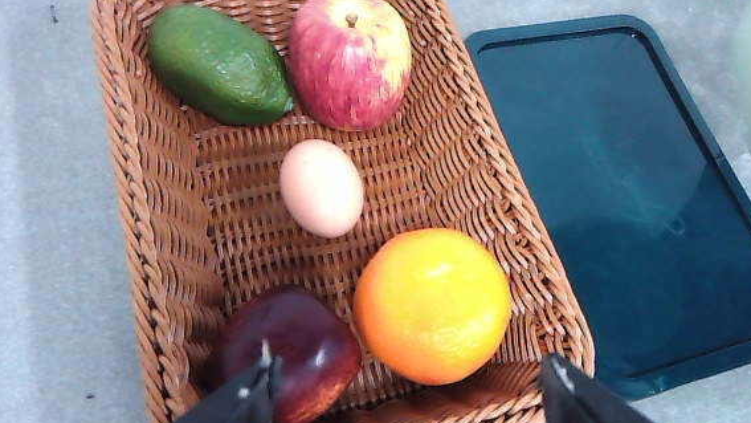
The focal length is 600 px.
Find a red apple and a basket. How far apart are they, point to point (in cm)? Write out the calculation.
Red apple: pixel (350, 44), depth: about 32.0 cm
Basket: pixel (211, 235), depth: about 33.7 cm
Offset across the image: about 12.9 cm
Depth offset = 33.7 - 32.0 = 1.7 cm
Distance = sqrt(offset across the image^2 + depth offset^2) = sqrt(12.9^2 + 1.7^2) = 13.0 cm
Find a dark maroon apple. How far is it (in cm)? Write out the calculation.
Location: (317, 349)
Edge pixels: (229, 320), (339, 394)
Size in pixels = sqrt((339 - 229)^2 + (394 - 320)^2) = 133 px
Real size: about 5.9 cm
Depth = focal length * real size / size in pixels = 600 * 5.9 / 133 = 26.6 cm
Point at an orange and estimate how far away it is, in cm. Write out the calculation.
Location: (432, 295)
Edge pixels: (378, 250), (486, 358)
Size in pixels = sqrt((486 - 378)^2 + (358 - 250)^2) = 153 px
Real size: about 7.3 cm
Depth = focal length * real size / size in pixels = 600 * 7.3 / 153 = 28.6 cm
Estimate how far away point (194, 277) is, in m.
0.30
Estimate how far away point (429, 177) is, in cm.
37.1
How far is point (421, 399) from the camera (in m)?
0.31
